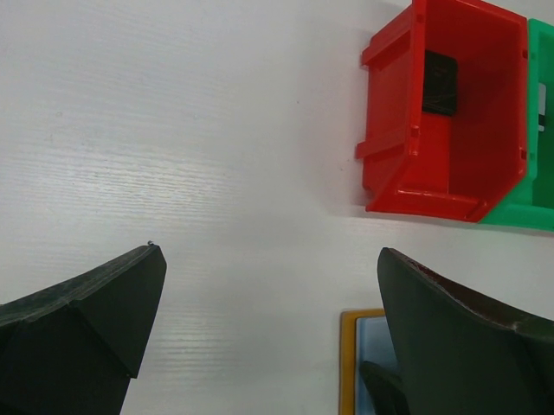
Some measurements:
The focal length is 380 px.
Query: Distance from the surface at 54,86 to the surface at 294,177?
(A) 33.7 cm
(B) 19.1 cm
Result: (B)
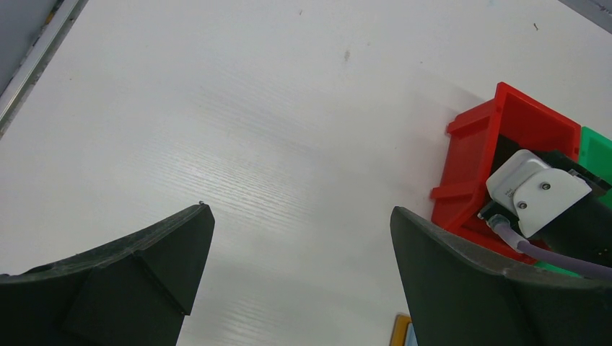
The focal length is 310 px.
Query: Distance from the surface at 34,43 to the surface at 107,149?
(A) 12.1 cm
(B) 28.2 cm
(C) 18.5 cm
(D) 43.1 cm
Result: (A)
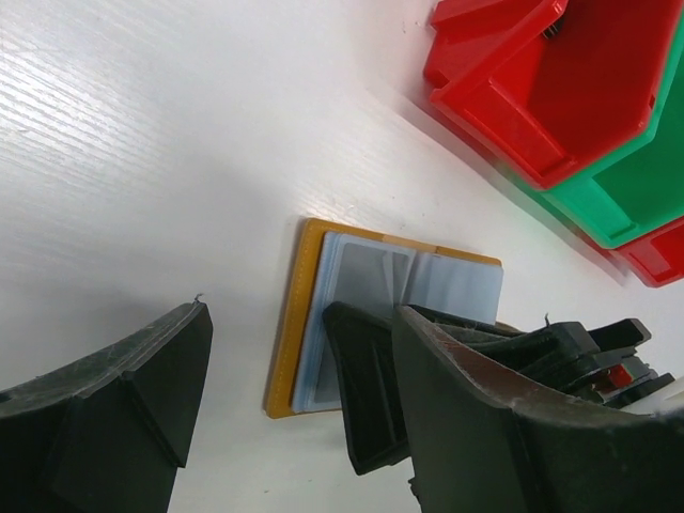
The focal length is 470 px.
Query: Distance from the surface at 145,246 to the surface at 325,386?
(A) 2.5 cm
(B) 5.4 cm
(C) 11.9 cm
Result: (C)
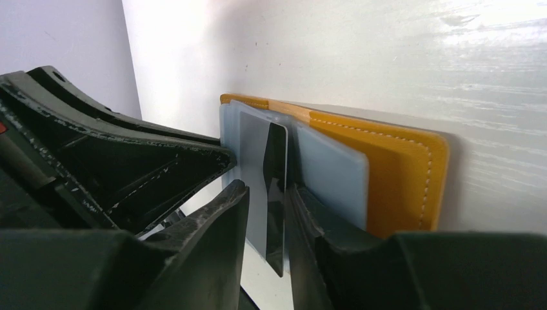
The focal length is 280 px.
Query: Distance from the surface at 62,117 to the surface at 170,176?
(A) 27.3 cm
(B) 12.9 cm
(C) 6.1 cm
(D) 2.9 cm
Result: (C)
